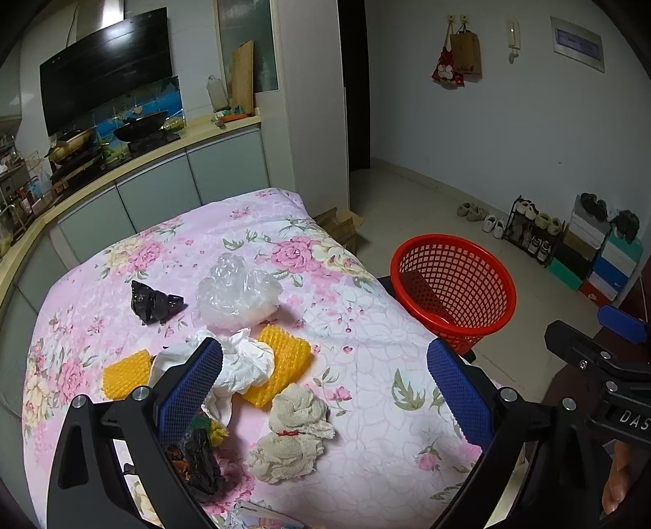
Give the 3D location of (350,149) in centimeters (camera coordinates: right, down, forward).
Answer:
(24.1, -110.0, 227.0)

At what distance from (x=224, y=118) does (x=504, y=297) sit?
4.401 ft

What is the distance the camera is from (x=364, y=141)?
7.573 feet

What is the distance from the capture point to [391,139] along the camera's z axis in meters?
2.17

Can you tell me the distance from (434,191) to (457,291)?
1.83m

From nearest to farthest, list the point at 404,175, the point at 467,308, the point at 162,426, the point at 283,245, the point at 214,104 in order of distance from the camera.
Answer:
the point at 162,426, the point at 283,245, the point at 467,308, the point at 214,104, the point at 404,175

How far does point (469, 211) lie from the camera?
1639 mm

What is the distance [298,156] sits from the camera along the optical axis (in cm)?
103.8

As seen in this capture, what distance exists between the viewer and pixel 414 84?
1.63 meters

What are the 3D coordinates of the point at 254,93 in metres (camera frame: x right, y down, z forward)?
(-0.341, -0.832, 0.997)

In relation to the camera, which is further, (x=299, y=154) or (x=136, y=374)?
(x=299, y=154)

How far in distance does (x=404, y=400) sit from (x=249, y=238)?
338mm

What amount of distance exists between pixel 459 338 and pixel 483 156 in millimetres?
1850

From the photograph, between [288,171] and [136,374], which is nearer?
[136,374]

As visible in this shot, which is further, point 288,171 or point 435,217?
point 435,217

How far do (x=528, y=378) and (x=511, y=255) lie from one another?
2.851 feet

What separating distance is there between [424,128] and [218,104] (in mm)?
1610

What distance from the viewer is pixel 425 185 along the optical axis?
2.11 meters

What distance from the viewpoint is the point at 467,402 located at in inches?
2.67

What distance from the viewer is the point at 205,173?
1061 millimetres

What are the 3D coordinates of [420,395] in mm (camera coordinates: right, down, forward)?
(89, 122, 205)

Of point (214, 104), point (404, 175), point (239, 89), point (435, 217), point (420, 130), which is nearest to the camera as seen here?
point (239, 89)

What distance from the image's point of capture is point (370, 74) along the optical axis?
74.05 inches
